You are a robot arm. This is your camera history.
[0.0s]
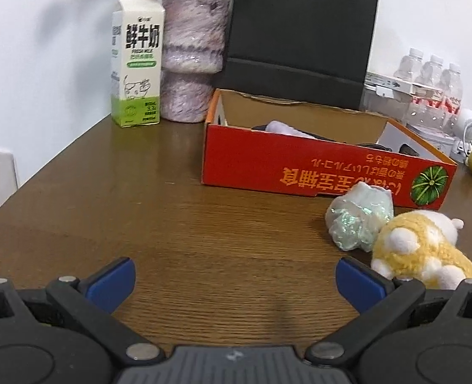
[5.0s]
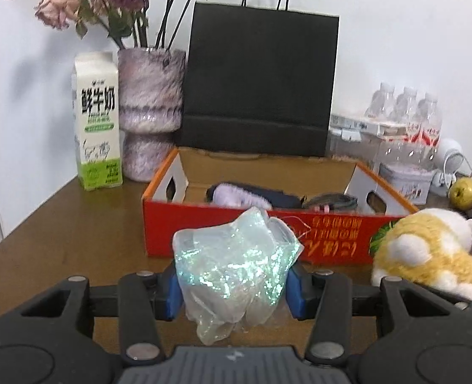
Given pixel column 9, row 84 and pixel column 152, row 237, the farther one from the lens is pixel column 9, row 84.
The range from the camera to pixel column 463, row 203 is 52.3 cm.
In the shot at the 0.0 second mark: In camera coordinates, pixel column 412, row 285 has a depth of 8.8 cm.
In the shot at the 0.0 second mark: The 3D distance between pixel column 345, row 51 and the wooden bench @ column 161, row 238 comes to 45.0 cm.
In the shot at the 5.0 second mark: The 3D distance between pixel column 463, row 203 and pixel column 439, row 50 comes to 36.2 cm.
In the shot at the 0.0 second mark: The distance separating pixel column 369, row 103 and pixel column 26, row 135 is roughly 81.0 cm.
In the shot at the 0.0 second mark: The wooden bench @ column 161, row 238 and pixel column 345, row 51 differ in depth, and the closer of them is the wooden bench @ column 161, row 238.
